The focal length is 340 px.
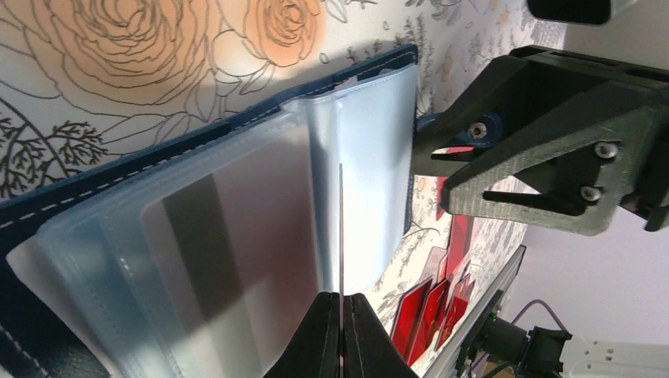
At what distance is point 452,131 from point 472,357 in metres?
0.499

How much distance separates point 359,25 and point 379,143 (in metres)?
0.043

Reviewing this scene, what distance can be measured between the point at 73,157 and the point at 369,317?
0.226 feet

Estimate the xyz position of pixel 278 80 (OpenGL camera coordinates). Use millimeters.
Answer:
(-17, 32, -101)

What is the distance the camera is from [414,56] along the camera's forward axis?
0.155 metres

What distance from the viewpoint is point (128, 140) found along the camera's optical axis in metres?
0.074

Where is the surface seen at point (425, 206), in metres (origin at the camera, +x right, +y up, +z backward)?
(0.059, -0.012, -0.225)

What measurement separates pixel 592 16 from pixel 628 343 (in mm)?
463

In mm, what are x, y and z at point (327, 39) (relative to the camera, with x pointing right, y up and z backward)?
(-3, 48, -111)

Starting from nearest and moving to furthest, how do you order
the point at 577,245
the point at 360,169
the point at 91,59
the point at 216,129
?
the point at 91,59 → the point at 216,129 → the point at 360,169 → the point at 577,245

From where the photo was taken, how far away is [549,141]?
0.129 meters

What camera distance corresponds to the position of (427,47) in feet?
0.538

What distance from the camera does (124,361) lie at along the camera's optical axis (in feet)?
0.250

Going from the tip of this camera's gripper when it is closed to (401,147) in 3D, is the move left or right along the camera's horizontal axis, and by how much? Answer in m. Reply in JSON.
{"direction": "right", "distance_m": 0.026}

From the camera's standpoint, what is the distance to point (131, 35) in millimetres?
68

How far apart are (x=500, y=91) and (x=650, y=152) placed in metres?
0.064

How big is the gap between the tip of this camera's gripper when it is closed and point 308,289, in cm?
3.7

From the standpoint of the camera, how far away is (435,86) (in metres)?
0.183

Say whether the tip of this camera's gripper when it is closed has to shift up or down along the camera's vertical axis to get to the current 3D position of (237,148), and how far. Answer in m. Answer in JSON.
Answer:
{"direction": "up", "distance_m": 0.044}

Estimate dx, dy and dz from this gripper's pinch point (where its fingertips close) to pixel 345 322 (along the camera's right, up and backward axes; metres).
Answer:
(0.000, 0.005, 0.021)

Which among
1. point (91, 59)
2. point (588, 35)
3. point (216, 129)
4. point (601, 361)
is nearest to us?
point (91, 59)

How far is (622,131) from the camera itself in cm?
12.6

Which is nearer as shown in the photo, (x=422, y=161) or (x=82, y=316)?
(x=82, y=316)

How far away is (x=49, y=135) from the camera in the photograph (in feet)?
0.207

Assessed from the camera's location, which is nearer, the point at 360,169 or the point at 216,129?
the point at 216,129

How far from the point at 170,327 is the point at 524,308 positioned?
94.6cm

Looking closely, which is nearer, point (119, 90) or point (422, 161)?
point (119, 90)
